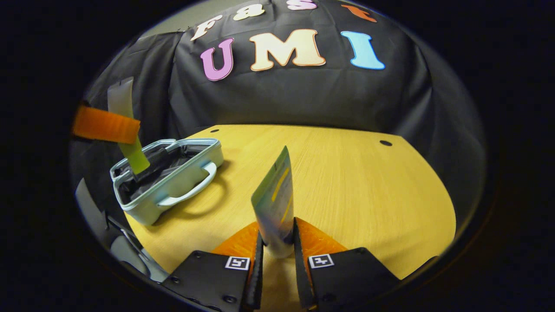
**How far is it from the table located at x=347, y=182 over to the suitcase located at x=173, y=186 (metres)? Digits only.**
0.375

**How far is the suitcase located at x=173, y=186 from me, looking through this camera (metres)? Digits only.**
0.220

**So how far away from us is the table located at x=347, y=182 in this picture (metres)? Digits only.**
0.282

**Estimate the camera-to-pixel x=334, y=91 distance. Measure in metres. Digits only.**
0.530

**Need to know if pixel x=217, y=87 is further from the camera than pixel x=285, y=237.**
yep

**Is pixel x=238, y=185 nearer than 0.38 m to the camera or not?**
yep

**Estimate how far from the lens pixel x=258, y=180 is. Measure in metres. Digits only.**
0.316

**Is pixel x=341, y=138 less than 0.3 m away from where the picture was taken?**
nope

